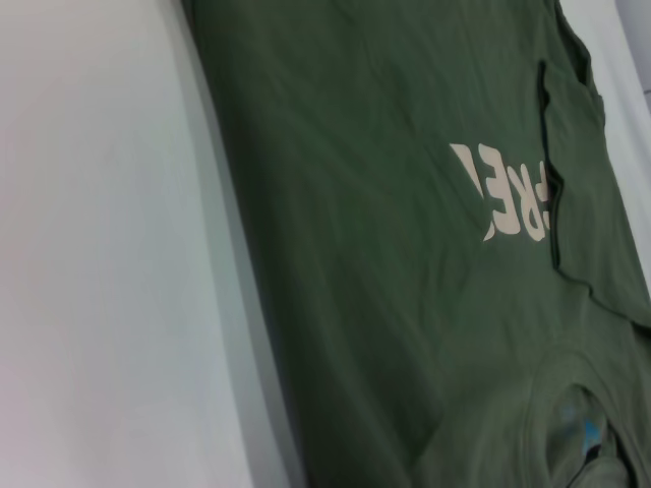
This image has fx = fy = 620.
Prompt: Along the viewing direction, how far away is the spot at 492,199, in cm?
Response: The spot at 492,199 lies at roughly 35.0 centimetres from the camera.

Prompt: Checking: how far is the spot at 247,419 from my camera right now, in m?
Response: The depth of the spot at 247,419 is 0.181 metres.

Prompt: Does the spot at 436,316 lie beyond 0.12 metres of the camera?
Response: Yes.

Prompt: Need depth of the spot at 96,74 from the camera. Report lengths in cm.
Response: The spot at 96,74 is at a depth of 17.1 centimetres.

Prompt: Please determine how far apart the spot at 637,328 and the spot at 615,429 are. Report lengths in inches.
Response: From the spot at 637,328 to the spot at 615,429 it is 4.9 inches.

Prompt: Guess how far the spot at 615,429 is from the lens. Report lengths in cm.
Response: In this image, the depth of the spot at 615,429 is roughly 40.1 centimetres.

